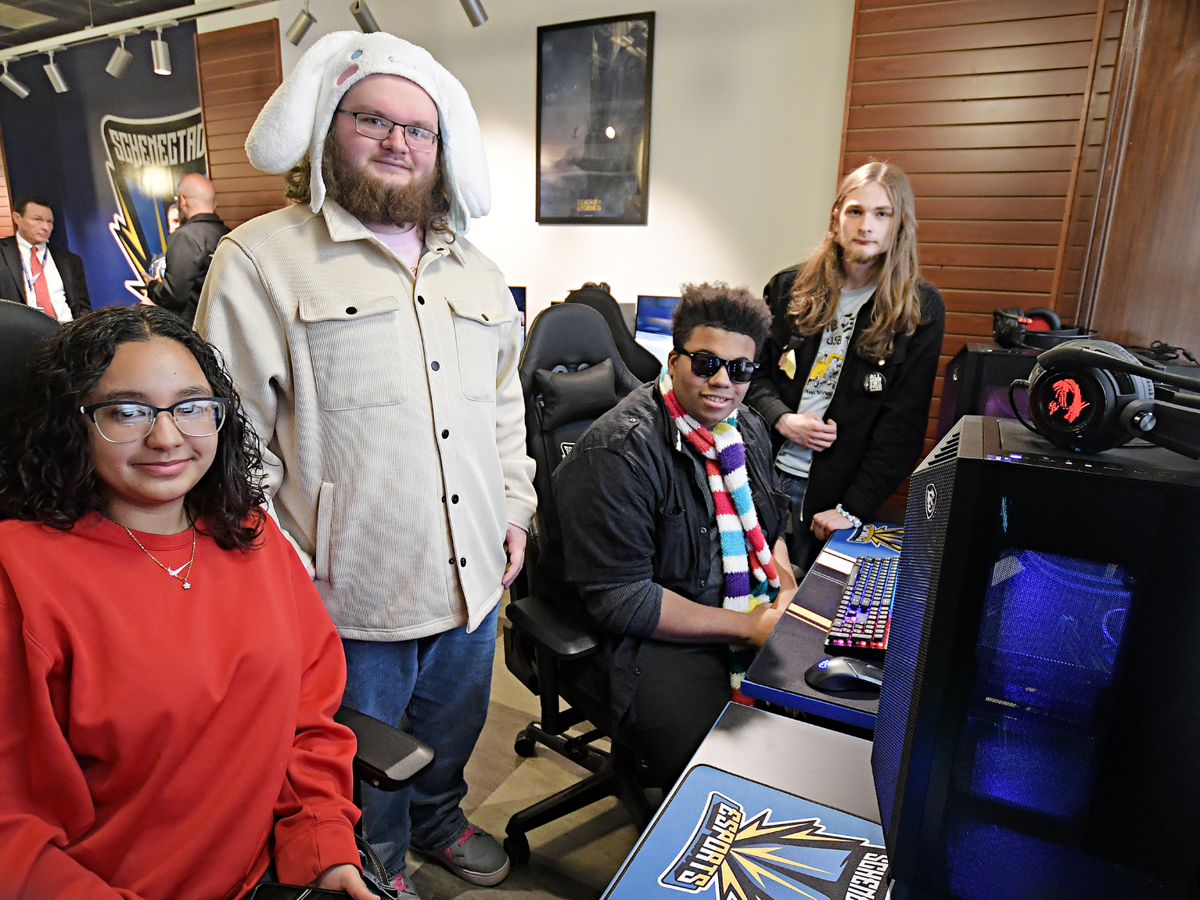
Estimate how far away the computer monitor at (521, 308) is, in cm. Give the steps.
Edges: (508, 285), (524, 344)
True size ≈ 37.3 cm
Size in pixels = √((524 − 508)² + (344 − 285)²) = 61 px
Focal length ≈ 740 px
Depth = focal length × true size / size in pixels = 740 × 37.3 / 61 = 452.5 cm
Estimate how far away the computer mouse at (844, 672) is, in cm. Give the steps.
Edges: (804, 674), (882, 674)
True size ≈ 12.7 cm
Size in pixels = 882 − 804 = 78 px
Depth = focal length × true size / size in pixels = 740 × 12.7 / 78 = 120.5 cm
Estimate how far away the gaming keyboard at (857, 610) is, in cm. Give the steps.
Edges: (869, 556), (855, 651)
True size ≈ 18.3 cm
Size in pixels = √((869 − 855)² + (651 − 556)²) = 96 px
Depth = focal length × true size / size in pixels = 740 × 18.3 / 96 = 141.1 cm
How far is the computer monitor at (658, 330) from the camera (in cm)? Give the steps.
Edges: (673, 296), (661, 365)
True size ≈ 37.9 cm
Size in pixels = √((673 − 661)² + (365 − 296)²) = 70 px
Depth = focal length × true size / size in pixels = 740 × 37.9 / 70 = 400.7 cm
